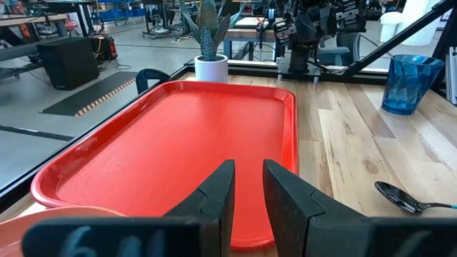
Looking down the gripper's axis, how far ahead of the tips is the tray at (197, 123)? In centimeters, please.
36.0
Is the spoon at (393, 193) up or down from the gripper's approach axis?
down
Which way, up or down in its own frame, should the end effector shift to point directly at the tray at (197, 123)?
down
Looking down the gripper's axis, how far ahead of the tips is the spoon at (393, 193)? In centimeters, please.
14.6
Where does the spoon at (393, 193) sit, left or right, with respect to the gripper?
right
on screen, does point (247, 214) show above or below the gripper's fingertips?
below
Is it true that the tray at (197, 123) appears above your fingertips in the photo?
yes
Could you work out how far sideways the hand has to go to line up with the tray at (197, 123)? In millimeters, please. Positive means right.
-79
